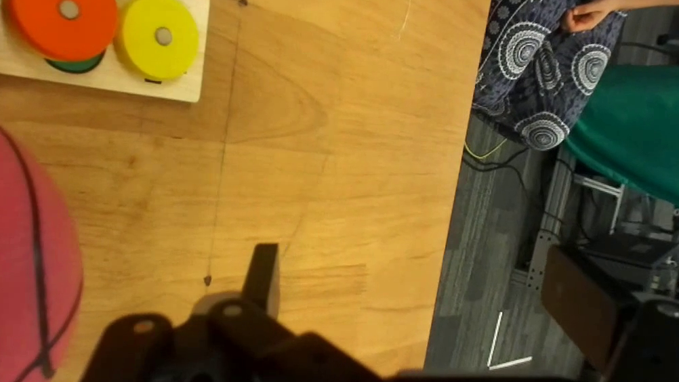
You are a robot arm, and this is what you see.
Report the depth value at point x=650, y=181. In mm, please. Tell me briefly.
From the viewpoint of this photo, point x=650, y=181 is 1867 mm away.

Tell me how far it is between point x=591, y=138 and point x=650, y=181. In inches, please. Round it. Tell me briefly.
The 3D distance between point x=591, y=138 and point x=650, y=181 comes to 11 in.

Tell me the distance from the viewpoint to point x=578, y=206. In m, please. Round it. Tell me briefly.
Point x=578, y=206 appears at a camera distance of 2.97 m.

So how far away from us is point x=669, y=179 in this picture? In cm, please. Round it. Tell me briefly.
The z-distance from the camera to point x=669, y=179 is 181 cm.

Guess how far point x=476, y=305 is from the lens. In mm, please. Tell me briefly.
Looking through the camera, point x=476, y=305 is about 2503 mm away.

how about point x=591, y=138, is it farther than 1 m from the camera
yes

